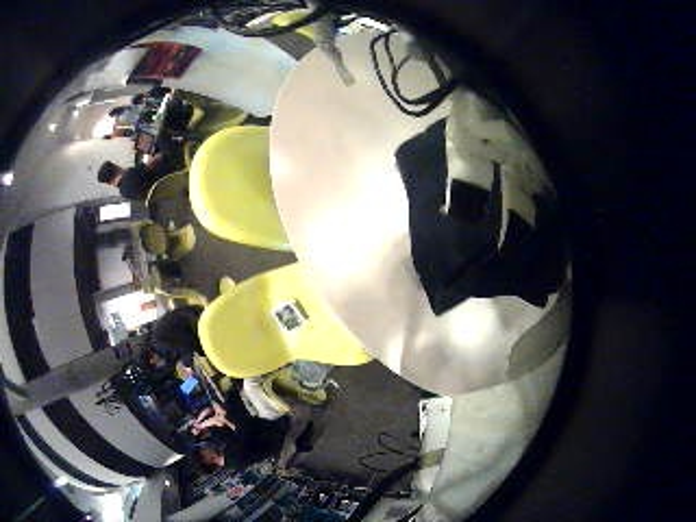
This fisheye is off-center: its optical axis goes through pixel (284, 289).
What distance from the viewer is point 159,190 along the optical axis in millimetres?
1107

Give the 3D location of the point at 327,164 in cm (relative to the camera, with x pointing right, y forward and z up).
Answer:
(7.6, 23.2, 21.8)

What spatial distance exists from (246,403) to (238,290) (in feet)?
3.861

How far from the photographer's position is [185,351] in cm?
120.5

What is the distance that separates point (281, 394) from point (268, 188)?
1.651 meters

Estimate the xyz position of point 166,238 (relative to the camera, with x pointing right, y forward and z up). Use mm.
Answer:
(-1638, 1920, 724)

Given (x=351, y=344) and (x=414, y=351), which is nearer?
(x=414, y=351)

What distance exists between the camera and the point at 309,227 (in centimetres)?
28.6

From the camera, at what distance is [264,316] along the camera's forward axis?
2.754 ft

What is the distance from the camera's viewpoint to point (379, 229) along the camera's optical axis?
216 millimetres

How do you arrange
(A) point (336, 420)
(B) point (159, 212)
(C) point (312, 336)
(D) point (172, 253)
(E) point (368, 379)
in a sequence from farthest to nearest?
1. (B) point (159, 212)
2. (D) point (172, 253)
3. (A) point (336, 420)
4. (E) point (368, 379)
5. (C) point (312, 336)

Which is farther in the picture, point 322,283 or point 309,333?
point 309,333

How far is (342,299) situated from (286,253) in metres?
1.108

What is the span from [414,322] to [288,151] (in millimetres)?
393

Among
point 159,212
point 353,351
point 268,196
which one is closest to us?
point 268,196

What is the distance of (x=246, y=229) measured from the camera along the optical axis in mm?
429

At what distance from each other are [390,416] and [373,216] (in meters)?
1.653

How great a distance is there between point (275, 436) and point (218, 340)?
92.5cm

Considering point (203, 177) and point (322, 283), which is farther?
point (203, 177)

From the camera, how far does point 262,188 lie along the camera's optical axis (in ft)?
1.508

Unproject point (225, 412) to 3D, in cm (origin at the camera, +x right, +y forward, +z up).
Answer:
(-49.0, 112.3, -103.7)

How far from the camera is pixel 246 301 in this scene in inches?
29.50

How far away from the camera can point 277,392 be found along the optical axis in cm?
141.6
